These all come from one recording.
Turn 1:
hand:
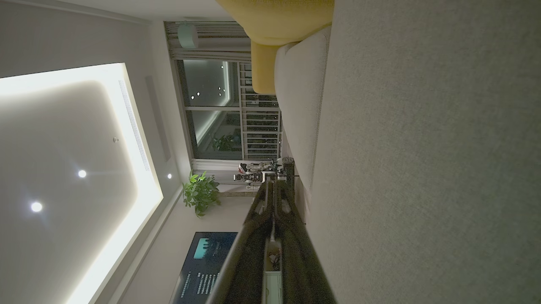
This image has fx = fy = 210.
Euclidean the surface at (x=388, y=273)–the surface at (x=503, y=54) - 0.188 metres
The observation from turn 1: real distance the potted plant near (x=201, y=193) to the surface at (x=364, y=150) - 3.897 metres
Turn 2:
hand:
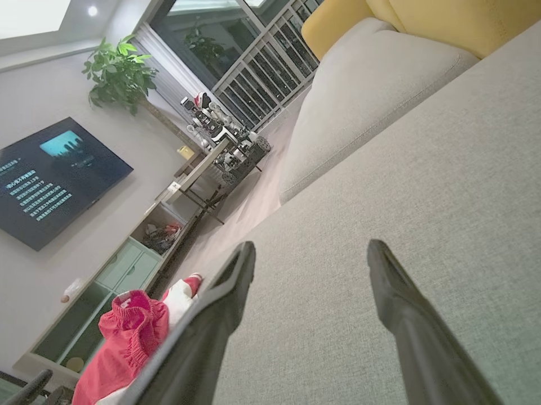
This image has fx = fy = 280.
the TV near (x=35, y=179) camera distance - 2.349 metres
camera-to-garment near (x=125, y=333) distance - 0.456 metres
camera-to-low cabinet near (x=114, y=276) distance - 2.132 metres
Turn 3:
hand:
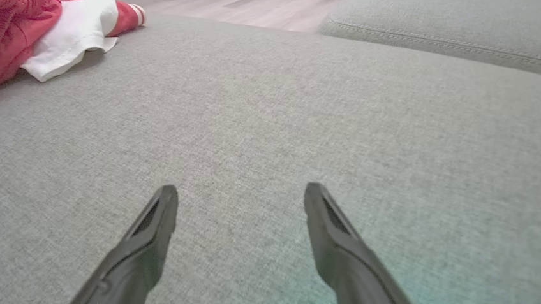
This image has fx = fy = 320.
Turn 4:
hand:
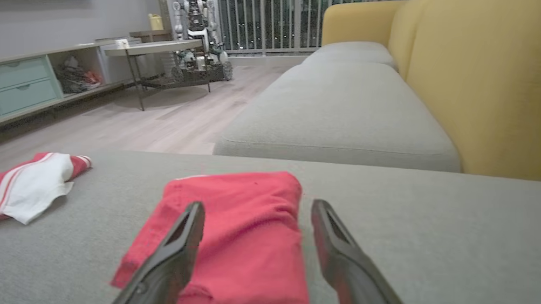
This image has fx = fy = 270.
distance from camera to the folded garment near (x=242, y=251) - 0.196 metres
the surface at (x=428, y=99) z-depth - 0.893 metres
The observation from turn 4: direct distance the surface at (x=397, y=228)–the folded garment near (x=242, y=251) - 0.172 metres
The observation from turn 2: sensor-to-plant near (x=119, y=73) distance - 3.373 metres
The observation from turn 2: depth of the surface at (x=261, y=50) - 3.575 metres
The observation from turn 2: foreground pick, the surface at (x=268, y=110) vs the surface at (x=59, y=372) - the surface at (x=59, y=372)
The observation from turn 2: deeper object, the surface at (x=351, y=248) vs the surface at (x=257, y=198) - the surface at (x=257, y=198)
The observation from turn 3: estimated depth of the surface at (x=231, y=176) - 0.155 metres
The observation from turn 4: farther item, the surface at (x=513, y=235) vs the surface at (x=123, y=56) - the surface at (x=123, y=56)
